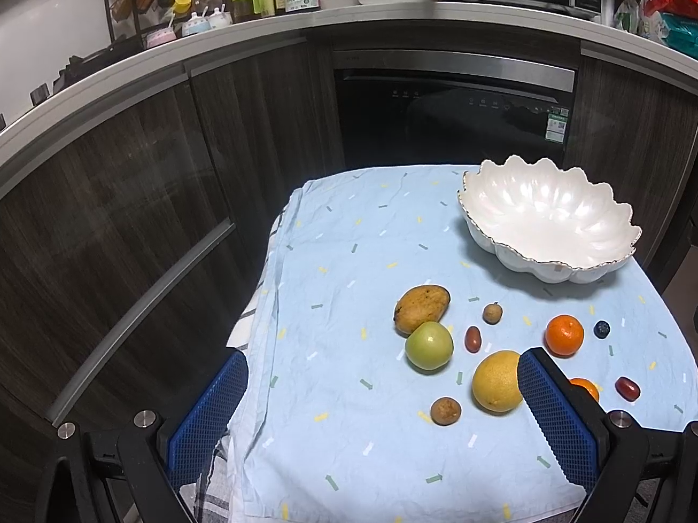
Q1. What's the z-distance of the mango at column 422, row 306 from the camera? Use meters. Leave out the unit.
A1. 0.346

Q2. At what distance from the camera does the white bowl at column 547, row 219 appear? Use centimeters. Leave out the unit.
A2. 49.3

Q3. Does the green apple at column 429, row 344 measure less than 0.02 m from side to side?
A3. No

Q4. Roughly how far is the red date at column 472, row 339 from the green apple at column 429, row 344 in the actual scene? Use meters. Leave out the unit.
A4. 0.062

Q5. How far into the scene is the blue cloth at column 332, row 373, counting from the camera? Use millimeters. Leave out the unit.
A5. 323

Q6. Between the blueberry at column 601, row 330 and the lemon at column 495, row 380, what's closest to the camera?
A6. lemon

